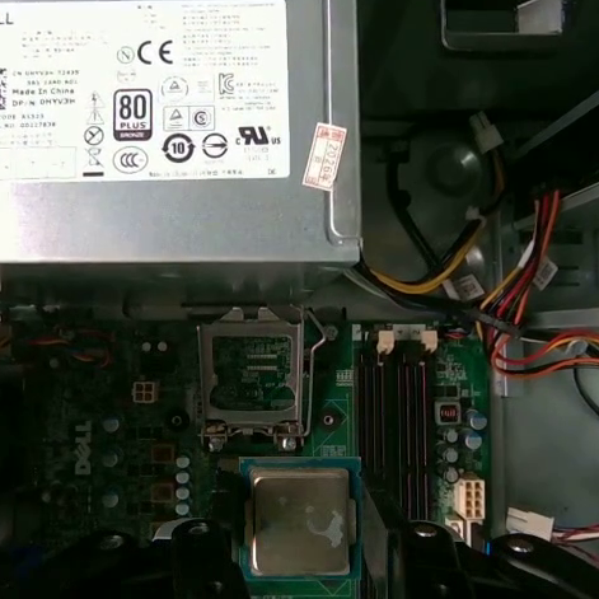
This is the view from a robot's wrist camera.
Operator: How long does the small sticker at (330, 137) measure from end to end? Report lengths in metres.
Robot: 0.014 meters
